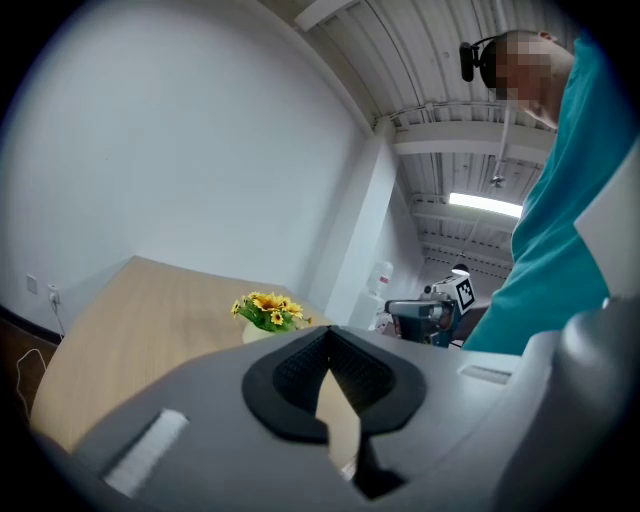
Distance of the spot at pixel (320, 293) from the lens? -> The depth is 133.3 cm.
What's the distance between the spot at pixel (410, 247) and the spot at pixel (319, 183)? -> Approximately 325.8 cm.
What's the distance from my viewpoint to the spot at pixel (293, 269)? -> Approximately 122.7 cm.
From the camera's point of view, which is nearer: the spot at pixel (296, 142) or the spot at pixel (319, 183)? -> I'd say the spot at pixel (296, 142).
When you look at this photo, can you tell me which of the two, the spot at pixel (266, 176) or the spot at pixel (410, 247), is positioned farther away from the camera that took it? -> I'd go with the spot at pixel (410, 247).
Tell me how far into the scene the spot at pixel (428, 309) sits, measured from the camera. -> That's 23.8 cm.
